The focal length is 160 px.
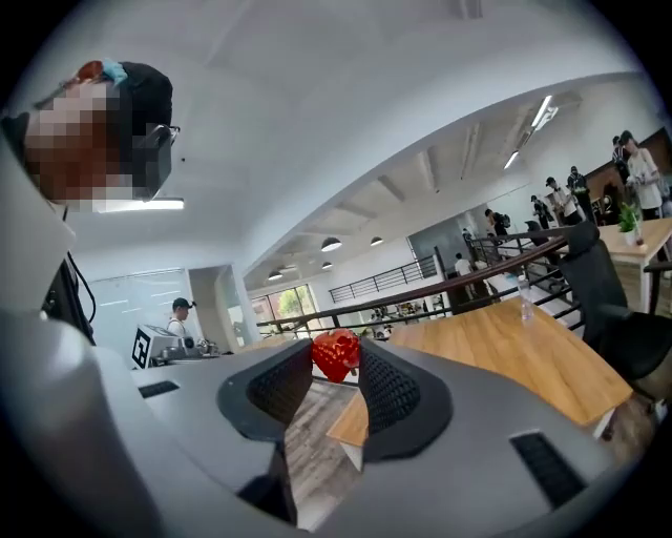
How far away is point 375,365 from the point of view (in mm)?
92

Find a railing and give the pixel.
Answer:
(420, 294)

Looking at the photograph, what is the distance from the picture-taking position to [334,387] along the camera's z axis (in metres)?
1.558

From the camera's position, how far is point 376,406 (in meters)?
0.082

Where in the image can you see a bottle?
(524, 294)

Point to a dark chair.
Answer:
(614, 294)
